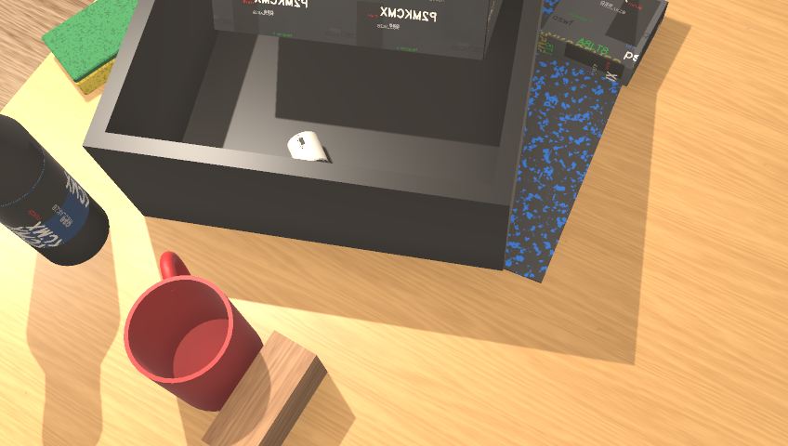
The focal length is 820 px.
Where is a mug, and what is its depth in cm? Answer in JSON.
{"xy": [190, 337], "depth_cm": 63.3}
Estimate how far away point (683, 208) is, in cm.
64.6
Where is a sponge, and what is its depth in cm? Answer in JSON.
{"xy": [91, 41], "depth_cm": 72.8}
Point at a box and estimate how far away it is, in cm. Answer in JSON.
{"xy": [602, 34], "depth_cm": 68.4}
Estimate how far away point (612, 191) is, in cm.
65.7
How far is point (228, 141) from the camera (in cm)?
70.3
